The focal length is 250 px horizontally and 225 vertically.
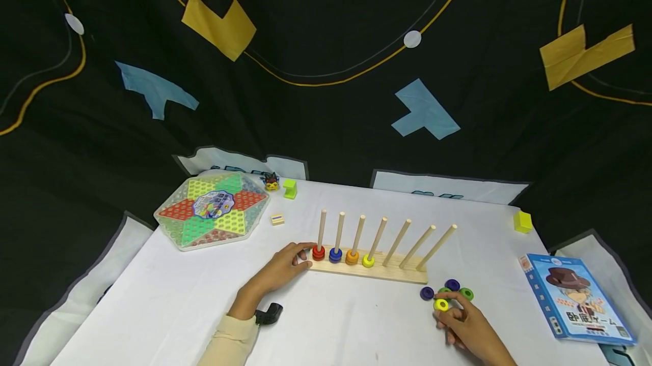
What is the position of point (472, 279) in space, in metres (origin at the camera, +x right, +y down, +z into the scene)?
(0.322, 0.250, 0.571)

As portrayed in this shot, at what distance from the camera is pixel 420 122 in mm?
532

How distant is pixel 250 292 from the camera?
446 millimetres

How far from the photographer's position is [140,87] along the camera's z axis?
1.551 ft

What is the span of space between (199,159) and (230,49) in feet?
1.215

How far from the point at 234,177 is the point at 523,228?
81.6cm

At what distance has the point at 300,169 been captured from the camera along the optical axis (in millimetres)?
750

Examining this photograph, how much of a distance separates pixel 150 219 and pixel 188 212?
8.6cm

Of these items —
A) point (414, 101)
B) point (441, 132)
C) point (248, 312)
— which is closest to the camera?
point (248, 312)

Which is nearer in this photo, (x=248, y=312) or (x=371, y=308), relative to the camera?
(x=248, y=312)

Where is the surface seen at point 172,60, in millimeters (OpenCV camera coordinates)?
(-296, -252, 456)

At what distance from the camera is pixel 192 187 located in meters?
0.706

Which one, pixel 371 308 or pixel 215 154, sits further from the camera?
pixel 215 154

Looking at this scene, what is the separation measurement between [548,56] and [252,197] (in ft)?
2.284

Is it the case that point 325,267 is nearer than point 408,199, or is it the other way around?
point 325,267

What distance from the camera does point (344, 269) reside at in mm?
559

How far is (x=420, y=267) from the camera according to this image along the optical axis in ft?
1.869

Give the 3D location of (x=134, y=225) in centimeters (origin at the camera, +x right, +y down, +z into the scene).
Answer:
(-45.0, 10.9, 56.1)

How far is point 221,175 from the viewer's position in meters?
0.752

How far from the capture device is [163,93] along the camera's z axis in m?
0.521

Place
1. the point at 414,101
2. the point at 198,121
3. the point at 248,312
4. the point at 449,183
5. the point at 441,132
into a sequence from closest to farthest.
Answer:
the point at 248,312
the point at 414,101
the point at 441,132
the point at 198,121
the point at 449,183

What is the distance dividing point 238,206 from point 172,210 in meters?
0.165

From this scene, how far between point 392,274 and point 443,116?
15.84 inches
